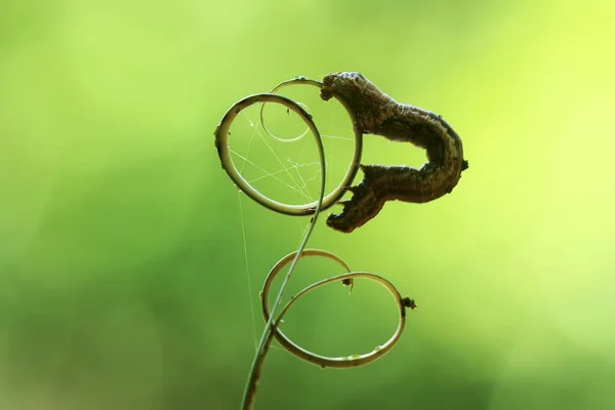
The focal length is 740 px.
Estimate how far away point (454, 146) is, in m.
0.082
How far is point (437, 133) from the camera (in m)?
0.082
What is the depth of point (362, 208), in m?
0.082
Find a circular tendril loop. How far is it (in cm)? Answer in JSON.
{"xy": [321, 283], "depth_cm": 7.2}
